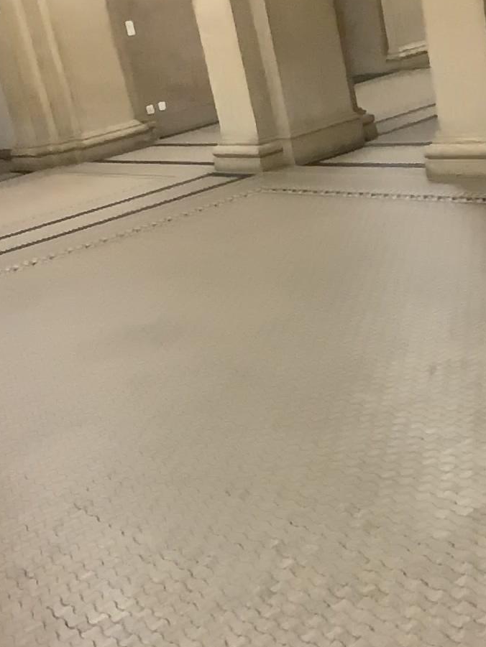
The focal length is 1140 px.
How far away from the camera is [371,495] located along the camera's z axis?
3090mm

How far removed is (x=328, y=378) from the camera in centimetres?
407

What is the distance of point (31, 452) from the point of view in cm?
397

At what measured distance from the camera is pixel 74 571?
3042mm

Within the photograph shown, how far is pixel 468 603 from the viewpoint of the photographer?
8.07ft

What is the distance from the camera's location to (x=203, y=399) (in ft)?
13.5

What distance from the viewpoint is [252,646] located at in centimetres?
249

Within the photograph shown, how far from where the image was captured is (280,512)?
3.11 m
